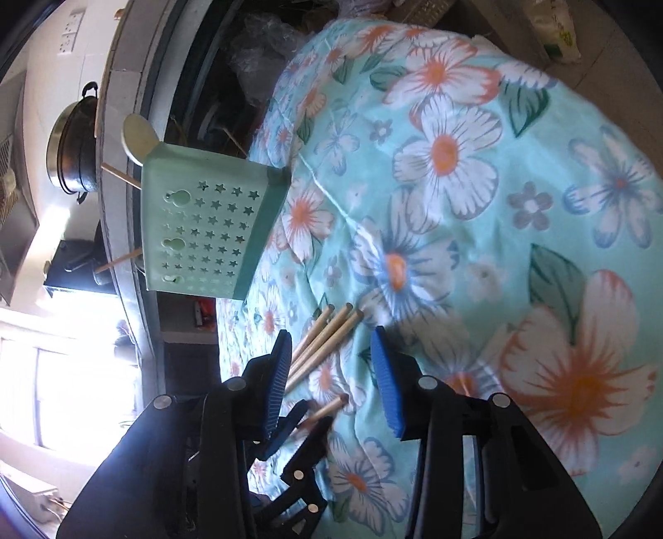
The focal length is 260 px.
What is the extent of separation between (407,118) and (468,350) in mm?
117

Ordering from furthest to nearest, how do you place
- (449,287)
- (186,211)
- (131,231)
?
(131,231), (186,211), (449,287)

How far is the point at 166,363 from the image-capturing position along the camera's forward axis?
104.4cm

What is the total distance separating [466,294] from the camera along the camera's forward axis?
0.09 meters

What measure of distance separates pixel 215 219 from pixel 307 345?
0.15m

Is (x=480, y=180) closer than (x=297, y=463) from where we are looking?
Yes

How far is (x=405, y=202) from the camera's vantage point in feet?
0.38

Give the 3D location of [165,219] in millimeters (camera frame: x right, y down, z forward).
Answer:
(-155, -52, 203)

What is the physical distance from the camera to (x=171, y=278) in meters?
0.26

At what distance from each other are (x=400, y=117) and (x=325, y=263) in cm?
9.9

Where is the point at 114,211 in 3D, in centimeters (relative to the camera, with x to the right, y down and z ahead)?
(-39.4, -11.5, 33.4)

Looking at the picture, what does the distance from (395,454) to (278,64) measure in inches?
23.50

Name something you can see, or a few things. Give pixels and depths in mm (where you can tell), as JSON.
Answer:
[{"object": "dark pot", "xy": [70, 140]}, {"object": "cloth", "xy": [517, 186], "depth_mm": 69}, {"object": "white spoon", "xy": [138, 137], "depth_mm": 154}]

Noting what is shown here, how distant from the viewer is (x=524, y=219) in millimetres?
68

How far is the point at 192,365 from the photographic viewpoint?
123.0 cm

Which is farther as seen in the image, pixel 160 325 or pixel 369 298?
pixel 160 325

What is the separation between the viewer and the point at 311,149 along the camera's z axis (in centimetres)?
18.3

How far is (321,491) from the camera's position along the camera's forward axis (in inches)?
5.30
